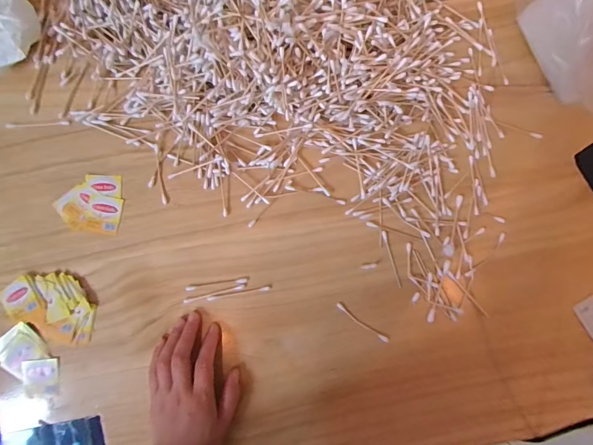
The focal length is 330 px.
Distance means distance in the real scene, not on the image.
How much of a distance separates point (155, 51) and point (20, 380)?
0.410 meters

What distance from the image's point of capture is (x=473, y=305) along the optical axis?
39.1 centimetres

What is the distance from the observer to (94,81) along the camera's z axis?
1.283 ft

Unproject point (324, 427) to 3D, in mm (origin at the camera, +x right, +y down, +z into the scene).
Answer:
(32, 235, 383)

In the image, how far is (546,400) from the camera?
1.272ft

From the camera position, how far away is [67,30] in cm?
38.6

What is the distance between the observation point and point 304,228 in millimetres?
391

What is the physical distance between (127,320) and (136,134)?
218 mm

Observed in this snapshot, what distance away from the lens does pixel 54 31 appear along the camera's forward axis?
379 millimetres

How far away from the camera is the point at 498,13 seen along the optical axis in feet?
1.342

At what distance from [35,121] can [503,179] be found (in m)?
0.565

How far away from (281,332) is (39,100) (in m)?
0.400

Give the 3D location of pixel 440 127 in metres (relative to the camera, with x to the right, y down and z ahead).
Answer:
(0.172, -0.113, 0.397)

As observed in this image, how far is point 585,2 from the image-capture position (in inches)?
12.94

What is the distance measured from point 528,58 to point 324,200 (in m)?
0.313

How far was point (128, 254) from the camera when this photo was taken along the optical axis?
1.287 ft

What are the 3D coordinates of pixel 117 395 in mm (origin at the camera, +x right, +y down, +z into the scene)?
(-207, 200, 385)

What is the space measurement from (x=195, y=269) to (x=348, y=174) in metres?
0.212
